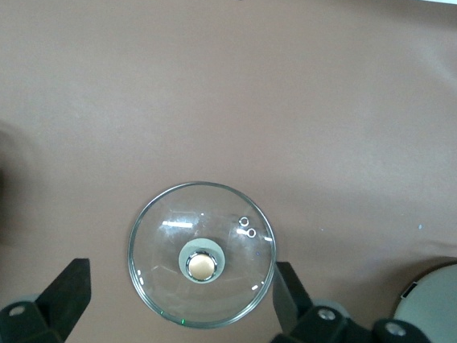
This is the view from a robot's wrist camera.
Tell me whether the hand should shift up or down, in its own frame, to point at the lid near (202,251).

down

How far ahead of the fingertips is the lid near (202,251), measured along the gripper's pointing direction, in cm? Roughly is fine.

29 centimeters

